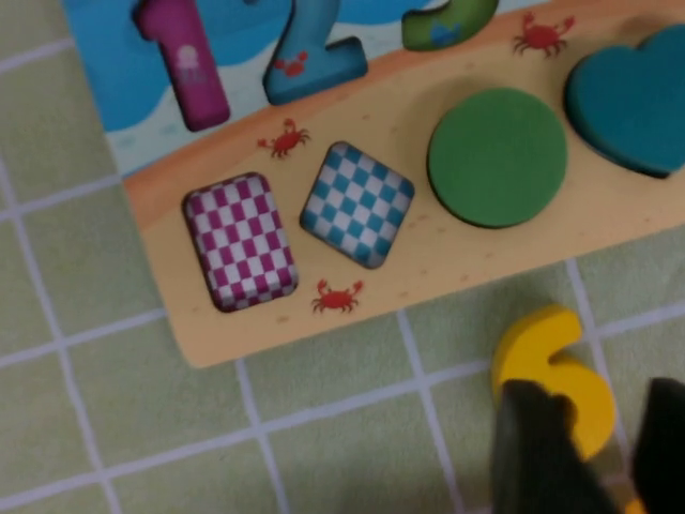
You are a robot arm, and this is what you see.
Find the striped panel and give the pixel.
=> no striped panel visible
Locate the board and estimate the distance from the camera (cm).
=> [461, 257], 20.2 centimetres
